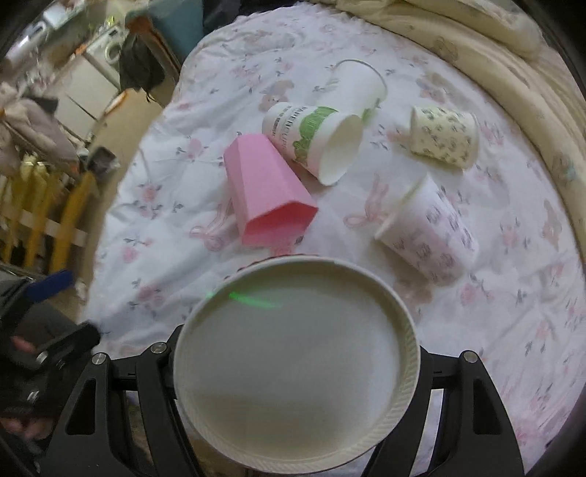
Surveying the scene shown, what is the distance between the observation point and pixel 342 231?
0.668ft

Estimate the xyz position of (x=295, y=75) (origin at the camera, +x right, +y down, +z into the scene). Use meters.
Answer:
(0.017, -0.257, 0.273)

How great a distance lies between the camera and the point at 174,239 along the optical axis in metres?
0.232

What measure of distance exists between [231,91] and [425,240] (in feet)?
1.097

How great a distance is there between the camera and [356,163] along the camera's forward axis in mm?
218

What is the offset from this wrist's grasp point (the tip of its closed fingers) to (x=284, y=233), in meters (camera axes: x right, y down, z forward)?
(-0.001, -0.046, 0.078)

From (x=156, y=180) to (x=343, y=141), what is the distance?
230 mm

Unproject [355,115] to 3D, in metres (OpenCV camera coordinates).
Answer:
(0.063, -0.113, 0.168)

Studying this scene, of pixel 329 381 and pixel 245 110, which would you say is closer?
pixel 329 381

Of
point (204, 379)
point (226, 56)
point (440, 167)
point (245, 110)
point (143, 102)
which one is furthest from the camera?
point (143, 102)

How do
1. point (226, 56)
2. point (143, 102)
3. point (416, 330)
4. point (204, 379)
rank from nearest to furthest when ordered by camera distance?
point (204, 379), point (416, 330), point (226, 56), point (143, 102)

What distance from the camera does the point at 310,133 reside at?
0.553 feet

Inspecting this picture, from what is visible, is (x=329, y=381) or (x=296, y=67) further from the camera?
(x=296, y=67)

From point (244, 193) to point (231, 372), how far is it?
0.128m

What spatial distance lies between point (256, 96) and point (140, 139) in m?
1.288

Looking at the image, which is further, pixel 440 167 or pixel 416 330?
pixel 440 167

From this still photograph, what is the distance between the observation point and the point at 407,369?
0.222 ft

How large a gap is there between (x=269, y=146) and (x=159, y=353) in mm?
181

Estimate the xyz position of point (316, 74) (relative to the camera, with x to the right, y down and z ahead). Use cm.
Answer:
(4.9, -25.5, 26.8)

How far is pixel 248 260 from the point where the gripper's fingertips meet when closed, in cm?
9.5

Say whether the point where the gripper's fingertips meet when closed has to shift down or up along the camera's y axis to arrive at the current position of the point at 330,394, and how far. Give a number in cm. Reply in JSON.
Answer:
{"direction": "down", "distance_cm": 2.0}

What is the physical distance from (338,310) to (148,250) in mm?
236

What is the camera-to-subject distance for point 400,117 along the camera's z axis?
224mm

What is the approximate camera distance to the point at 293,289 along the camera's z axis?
0.280 feet

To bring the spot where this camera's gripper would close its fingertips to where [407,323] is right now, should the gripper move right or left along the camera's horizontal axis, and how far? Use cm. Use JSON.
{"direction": "right", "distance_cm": 4.8}

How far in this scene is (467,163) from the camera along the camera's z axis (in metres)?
0.166

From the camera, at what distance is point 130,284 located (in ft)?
0.698
